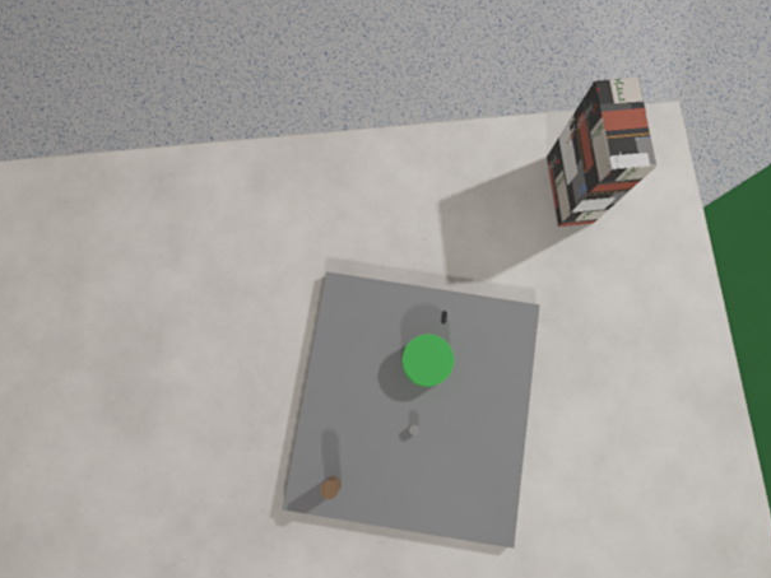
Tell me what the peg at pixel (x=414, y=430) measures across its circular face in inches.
Approx. 0.3 inches.

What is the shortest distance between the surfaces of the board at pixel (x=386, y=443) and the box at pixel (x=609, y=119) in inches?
Approx. 3.0 inches.

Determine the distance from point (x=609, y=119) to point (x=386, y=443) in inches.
Approx. 11.6 inches.

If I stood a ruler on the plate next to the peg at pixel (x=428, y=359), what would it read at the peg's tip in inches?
Approx. 0.9 inches.

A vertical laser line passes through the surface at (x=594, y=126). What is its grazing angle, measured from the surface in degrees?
Approx. 0°.

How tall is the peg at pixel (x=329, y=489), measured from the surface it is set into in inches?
Approx. 1.3 inches.

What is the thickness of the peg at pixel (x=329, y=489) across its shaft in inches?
Approx. 0.5 inches.

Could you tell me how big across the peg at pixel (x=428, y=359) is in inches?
Approx. 1.6 inches.

